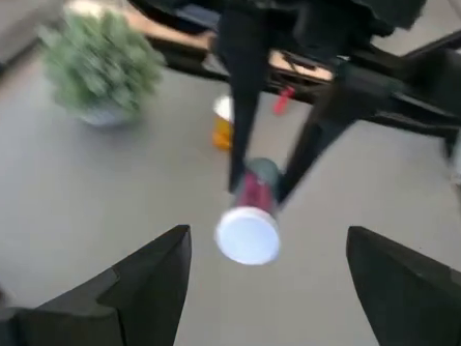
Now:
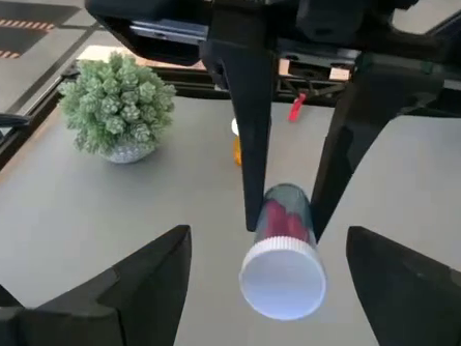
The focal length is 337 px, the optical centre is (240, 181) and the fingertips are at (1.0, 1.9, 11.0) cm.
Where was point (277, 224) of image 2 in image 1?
[252, 195]
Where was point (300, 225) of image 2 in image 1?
[269, 197]
